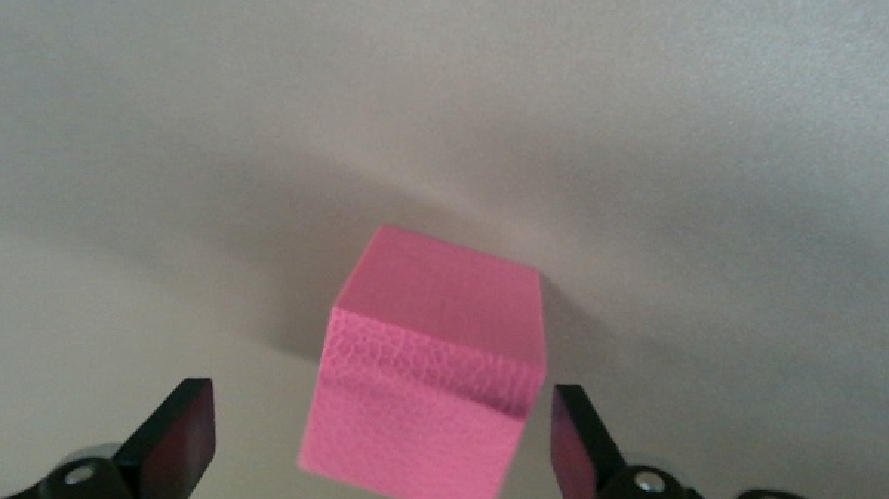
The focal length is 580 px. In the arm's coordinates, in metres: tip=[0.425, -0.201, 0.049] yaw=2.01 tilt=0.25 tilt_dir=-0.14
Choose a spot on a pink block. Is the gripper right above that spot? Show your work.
Pink block: pixel (433, 369)
Where the gripper would land: (383, 410)
Gap right in the picture ≈ 0.014 m
Gap up in the picture ≈ 0.016 m
Picture right, in the arm's axes = (cos(yaw), sin(yaw)) = (cos(2.01), sin(2.01)) = (-0.425, 0.905)
Picture up, in the arm's axes = (-sin(yaw), cos(yaw)) = (-0.905, -0.425)
Move = gap right · picture right + gap up · picture up = 0.014 · (-0.425, 0.905) + 0.016 · (-0.905, -0.425) = (-0.020, 0.006) m
Target = tip + move = (0.425, -0.201) + (-0.020, 0.006) = (0.405, -0.195) m
Length of the move = √((-0.020)² + 0.006²) = 0.021 m
Lined up (within 0.02 m)? 0.021 ≥ 0.02, so no
